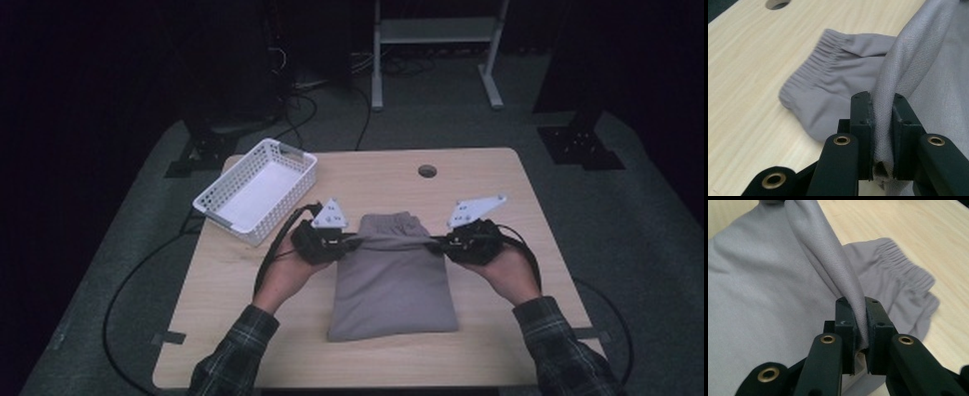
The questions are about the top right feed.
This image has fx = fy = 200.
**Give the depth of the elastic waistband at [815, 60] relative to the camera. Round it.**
0.28 meters

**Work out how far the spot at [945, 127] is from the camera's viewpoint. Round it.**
0.19 meters

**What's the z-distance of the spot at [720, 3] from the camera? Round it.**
1.75 meters

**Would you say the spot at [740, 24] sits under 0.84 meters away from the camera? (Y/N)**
Y

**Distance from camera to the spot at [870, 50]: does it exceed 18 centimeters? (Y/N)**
Y

